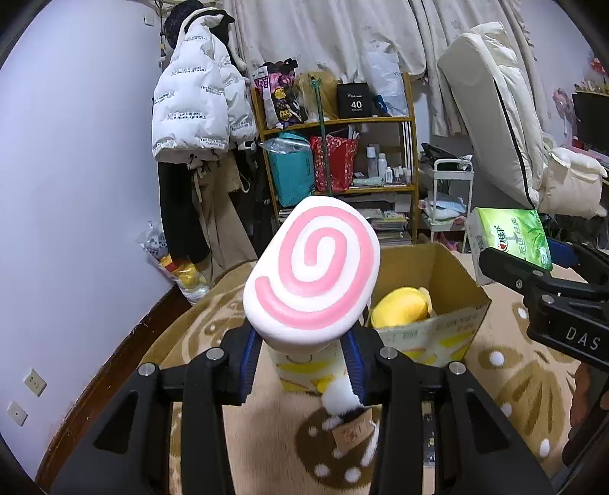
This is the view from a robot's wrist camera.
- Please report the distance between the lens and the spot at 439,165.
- 79 cm
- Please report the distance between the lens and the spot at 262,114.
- 92 cm
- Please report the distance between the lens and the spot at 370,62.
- 78 cm
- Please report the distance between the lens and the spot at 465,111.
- 78 cm
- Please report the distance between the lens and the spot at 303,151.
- 94 cm
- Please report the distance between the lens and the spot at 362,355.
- 8 cm
